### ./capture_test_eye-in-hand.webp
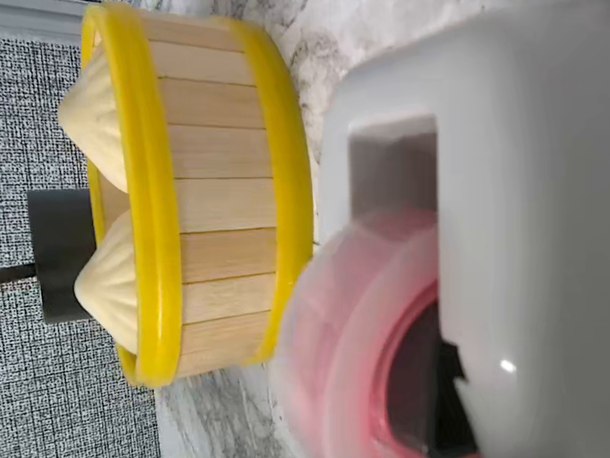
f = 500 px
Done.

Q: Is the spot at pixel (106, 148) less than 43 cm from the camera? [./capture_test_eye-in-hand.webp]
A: yes
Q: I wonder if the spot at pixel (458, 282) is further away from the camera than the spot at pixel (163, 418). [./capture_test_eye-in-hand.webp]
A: no
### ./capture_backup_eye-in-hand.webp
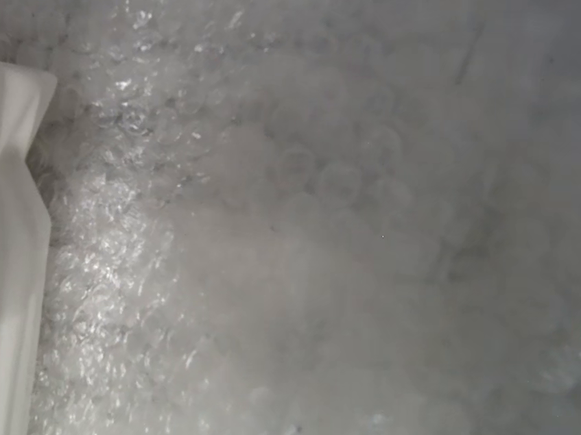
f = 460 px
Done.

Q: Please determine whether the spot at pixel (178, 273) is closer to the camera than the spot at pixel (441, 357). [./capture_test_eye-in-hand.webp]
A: no
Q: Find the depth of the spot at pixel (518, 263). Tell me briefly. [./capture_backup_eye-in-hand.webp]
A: I'd estimate 17.5 cm.
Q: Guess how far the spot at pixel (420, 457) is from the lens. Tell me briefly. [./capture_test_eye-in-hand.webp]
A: Somewhere near 6.4 cm.
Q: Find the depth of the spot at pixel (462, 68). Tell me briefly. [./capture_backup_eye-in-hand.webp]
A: Somewhere near 15.8 cm.
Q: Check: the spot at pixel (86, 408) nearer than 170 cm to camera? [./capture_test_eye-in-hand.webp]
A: yes
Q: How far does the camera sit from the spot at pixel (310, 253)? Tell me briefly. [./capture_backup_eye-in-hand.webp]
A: About 16.2 cm from the camera.
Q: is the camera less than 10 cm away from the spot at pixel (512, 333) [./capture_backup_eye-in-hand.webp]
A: no
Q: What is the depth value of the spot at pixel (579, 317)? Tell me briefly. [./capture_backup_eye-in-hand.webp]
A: Roughly 18.3 cm from the viewpoint.
